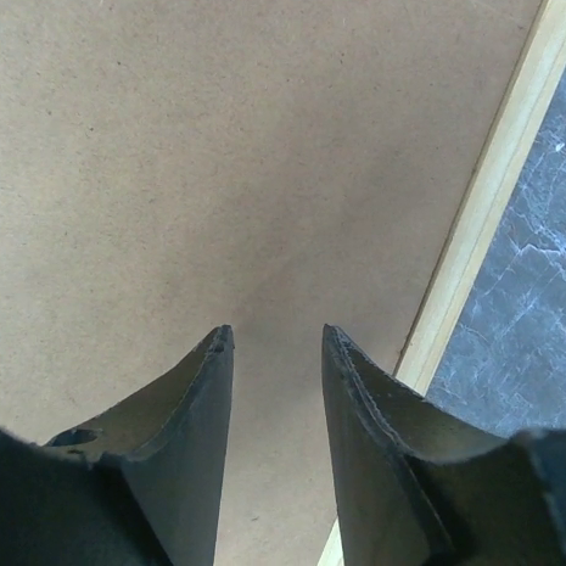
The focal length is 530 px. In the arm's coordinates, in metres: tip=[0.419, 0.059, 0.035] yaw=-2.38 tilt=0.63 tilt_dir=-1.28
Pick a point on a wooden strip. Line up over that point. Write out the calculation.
Wooden strip: pixel (536, 55)
Where the gripper would land: (253, 304)
Gap right in the image ≈ 0.096 m
Gap up in the image ≈ 0.077 m
Image right, in the arm's axes = (cos(yaw), sin(yaw)) = (cos(-2.38), sin(-2.38)) = (-0.724, -0.690)
Image up, in the arm's axes = (-sin(yaw), cos(yaw)) = (0.690, -0.724)
Move = gap right * image right + gap up * image up = 0.096 * (-0.724, -0.690) + 0.077 * (0.690, -0.724) = (-0.016, -0.122) m
Goal = tip + move = (0.419, 0.059) + (-0.016, -0.122) = (0.403, -0.063) m
Length of the move = sqrt((-0.016)^2 + (-0.122)^2) = 0.123 m
Already lined up (within 0.02 m)? 0.123 >= 0.02, so no
